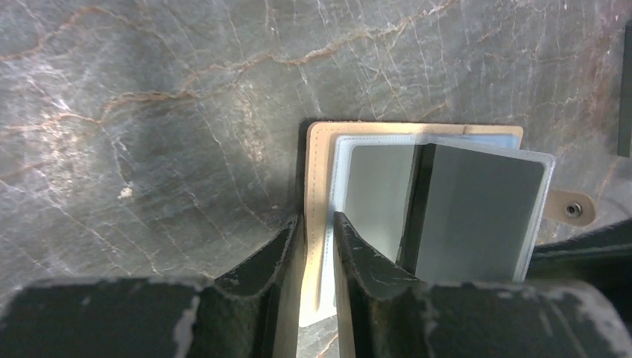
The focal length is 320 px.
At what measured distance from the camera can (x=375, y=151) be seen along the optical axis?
0.514 ft

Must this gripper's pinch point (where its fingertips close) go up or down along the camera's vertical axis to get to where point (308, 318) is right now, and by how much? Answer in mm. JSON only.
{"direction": "down", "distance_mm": 55}

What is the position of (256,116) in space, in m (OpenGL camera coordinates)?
(-0.026, 0.025, -0.129)

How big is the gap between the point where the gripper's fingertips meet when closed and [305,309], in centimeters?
5.2

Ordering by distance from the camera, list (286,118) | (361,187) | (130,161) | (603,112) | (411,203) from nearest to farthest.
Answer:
(130,161) < (286,118) < (361,187) < (411,203) < (603,112)

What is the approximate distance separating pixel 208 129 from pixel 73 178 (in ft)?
0.15

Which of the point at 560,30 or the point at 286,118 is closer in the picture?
the point at 286,118

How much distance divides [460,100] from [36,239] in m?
0.20

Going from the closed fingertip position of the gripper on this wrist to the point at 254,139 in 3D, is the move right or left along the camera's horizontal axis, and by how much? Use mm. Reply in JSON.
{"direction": "left", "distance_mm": 25}

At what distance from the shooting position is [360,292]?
0.204 feet

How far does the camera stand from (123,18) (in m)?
0.10

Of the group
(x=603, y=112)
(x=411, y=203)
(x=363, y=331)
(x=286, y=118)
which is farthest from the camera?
(x=603, y=112)

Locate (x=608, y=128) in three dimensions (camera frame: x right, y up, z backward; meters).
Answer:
(0.256, 0.046, -0.285)

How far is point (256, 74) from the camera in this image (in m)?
0.12

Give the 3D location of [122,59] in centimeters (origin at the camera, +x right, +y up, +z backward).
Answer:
(-6.4, 3.9, -10.2)

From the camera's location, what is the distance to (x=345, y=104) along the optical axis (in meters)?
0.15

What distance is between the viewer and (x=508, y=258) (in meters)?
0.14

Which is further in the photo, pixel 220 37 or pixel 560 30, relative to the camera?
pixel 560 30

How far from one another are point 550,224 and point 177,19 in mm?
320

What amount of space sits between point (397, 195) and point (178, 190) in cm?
10.7

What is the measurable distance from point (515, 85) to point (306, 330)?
19.6 cm

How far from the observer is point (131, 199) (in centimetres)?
11.5

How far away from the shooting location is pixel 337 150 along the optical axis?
145 mm

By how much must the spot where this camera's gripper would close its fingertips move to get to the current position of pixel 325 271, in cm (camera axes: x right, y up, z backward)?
(0.4, -2.7, -1.4)

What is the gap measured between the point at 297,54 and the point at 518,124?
0.17 metres

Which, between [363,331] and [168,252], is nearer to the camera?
[363,331]

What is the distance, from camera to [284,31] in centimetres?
12.5
